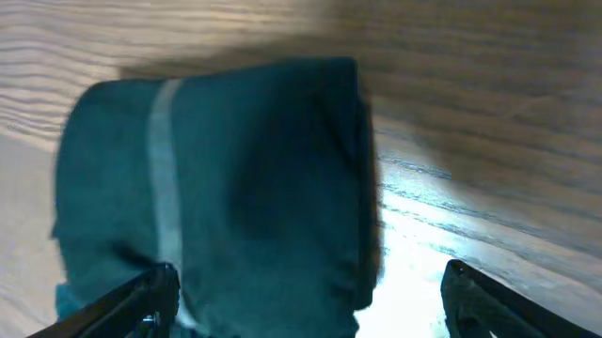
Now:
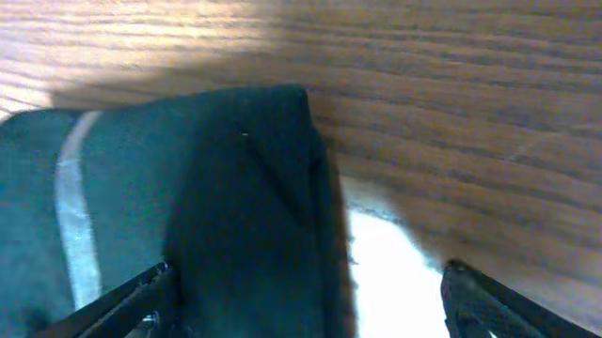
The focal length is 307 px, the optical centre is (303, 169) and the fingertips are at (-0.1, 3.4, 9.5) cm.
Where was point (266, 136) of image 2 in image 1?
[323, 95]
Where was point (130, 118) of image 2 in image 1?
[212, 82]
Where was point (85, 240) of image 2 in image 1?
[170, 178]
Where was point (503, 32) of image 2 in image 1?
[506, 23]
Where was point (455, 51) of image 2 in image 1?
[469, 37]
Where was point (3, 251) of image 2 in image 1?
[94, 191]
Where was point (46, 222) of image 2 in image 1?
[136, 165]
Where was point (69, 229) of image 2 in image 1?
[156, 169]
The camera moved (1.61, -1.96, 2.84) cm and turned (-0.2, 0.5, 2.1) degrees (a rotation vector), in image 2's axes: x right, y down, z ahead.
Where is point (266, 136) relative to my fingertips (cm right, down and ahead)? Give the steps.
In image 1: (323, 95)
Lens distortion: small
Without the rotation = (323, 95) rotated by (0.2, -0.5, -2.1) degrees = (318, 93)
Shift in x = 318 − 266 = 52 px
Pixels from centre = 318 − 303 = 15 px
Depth = (focal length × move right − pixels from centre × move ahead) / shift = (307 × 1.61 − 15 × 2.84) / 52 = (494.27 − 42.6) / 52 = 451.67 / 52 = 8.7 cm
Right of the camera = (x − centre x) × depth / focal length = (266 − 303) × 8.7 / 307 = -1.0 cm
Down from the camera = (y − centre y) × depth / focal length = (136 − 169) × 8.7 / 307 = -0.9 cm
Offset = (right, down, depth) − fingertips = (-1.0, -0.9, 8.7) − (-0.1, 3.4, 9.5) = (-0.9, -4.3, -0.8) cm
If I closed now, would that point be between the fingertips? no
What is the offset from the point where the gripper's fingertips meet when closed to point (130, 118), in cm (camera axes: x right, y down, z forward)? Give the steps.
In image 1: (212, 82)
Lens distortion: small
Without the rotation = (212, 82) rotated by (0.2, -0.5, -2.1) degrees = (206, 84)
Shift in x = 206 − 130 = 76 px
Pixels from centre = 206 − 303 = -97 px
Depth = (focal length × move right − pixels from centre × move ahead) / shift = (307 × 1.61 − (-97) × 2.84) / 76 = (494.27 − (-275.48)) / 76 = 769.75 / 76 = 10.1 cm
Right of the camera = (x − centre x) × depth / focal length = (130 − 303) × 10.1 / 307 = -5.7 cm
Down from the camera = (y − centre y) × depth / focal length = (118 − 169) × 10.1 / 307 = -1.7 cm
Offset = (right, down, depth) − fingertips = (-5.7, -1.7, 10.1) − (-0.1, 3.4, 9.5) = (-5.6, -5.1, 0.6) cm
If I closed now, would that point be between the fingertips? no
